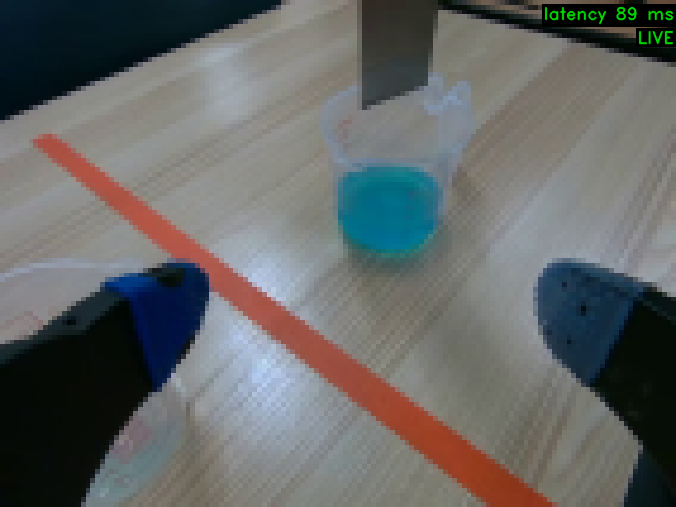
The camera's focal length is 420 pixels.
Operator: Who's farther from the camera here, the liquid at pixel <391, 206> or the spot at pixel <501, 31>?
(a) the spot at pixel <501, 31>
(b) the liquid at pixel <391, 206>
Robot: a
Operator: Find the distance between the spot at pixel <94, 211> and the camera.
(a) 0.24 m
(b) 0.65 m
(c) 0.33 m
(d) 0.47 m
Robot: c
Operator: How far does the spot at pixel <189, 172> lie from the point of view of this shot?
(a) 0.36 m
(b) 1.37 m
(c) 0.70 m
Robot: a
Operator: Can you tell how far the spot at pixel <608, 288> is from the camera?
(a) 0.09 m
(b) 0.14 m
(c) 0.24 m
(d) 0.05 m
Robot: a
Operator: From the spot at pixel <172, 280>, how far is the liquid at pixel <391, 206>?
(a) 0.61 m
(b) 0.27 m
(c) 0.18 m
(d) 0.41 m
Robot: c
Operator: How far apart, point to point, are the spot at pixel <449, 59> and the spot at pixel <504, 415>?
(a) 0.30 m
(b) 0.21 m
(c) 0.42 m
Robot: c
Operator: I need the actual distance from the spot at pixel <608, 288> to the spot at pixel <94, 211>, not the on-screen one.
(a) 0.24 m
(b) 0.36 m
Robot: b
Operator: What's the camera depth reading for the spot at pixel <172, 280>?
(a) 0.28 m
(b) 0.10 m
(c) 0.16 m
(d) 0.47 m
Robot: b
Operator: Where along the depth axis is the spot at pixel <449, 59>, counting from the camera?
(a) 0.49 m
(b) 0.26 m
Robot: a
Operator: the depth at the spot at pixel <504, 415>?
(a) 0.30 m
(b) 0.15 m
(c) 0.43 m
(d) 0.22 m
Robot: d
